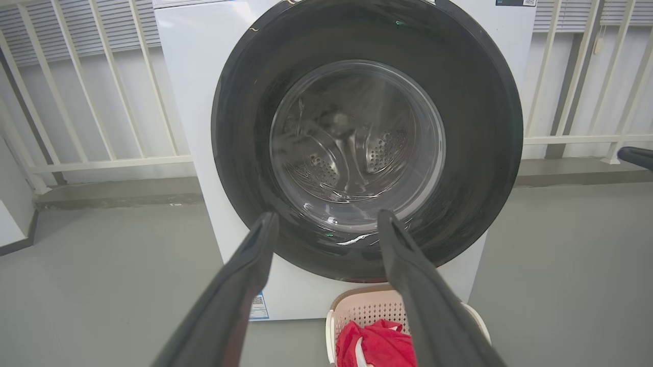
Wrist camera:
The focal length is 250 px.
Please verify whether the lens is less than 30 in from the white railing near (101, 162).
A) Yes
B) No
B
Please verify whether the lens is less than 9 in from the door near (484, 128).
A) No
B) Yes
A
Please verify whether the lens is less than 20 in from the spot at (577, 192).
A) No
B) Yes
A
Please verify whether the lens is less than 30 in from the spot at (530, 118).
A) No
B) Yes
A
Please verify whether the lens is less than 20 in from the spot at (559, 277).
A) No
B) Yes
A
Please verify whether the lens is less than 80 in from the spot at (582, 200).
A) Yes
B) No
A
